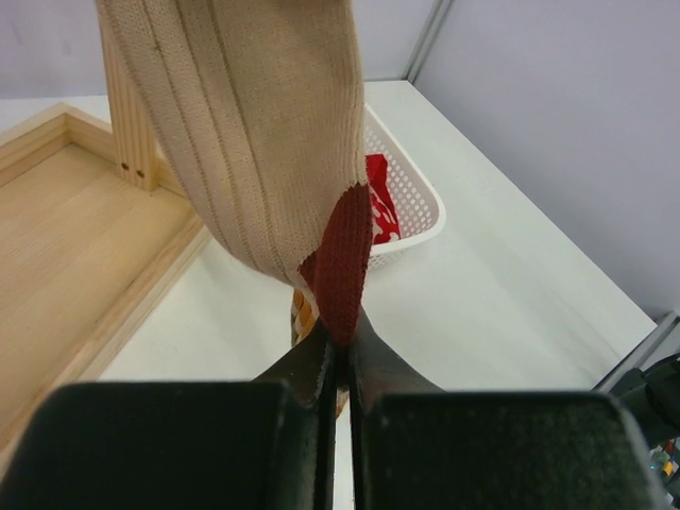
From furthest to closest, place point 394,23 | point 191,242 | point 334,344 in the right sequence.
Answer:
1. point 394,23
2. point 191,242
3. point 334,344

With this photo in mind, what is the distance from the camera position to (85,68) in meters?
0.587

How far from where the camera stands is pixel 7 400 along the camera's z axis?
0.337m

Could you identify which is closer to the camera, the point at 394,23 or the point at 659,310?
the point at 659,310

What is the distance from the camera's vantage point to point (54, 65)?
56.3 centimetres

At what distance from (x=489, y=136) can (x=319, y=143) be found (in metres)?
0.856

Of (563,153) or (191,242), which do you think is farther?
(563,153)

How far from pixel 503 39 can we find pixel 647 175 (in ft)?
1.210

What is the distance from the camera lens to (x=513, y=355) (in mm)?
542

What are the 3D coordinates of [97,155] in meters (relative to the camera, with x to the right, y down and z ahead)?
(-0.314, -0.129, 0.521)

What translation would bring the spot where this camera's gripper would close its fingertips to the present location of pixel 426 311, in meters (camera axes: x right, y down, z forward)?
(0.107, 0.053, 0.393)

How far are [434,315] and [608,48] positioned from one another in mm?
543

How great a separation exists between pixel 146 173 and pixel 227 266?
14.8cm

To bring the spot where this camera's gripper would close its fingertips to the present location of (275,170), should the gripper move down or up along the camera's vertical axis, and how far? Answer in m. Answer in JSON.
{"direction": "up", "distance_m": 0.046}

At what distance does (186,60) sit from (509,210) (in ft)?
2.348

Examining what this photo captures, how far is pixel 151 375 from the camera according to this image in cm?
38.9

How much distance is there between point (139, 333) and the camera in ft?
1.341

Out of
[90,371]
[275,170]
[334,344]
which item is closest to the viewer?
[334,344]

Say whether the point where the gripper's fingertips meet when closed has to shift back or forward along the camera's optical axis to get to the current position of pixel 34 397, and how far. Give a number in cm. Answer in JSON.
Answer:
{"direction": "forward", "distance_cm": 15.6}

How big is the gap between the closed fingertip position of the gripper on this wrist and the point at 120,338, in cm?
31.4

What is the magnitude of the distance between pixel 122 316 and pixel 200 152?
283mm

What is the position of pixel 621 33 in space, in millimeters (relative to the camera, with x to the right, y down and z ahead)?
(442, -359, 659)

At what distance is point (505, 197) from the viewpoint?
0.775 meters

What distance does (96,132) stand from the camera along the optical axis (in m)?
0.496

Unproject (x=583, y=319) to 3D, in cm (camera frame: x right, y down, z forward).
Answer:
(36.4, 9.5, 63.0)

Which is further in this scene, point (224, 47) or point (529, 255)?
point (529, 255)

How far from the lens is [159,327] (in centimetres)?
41.9
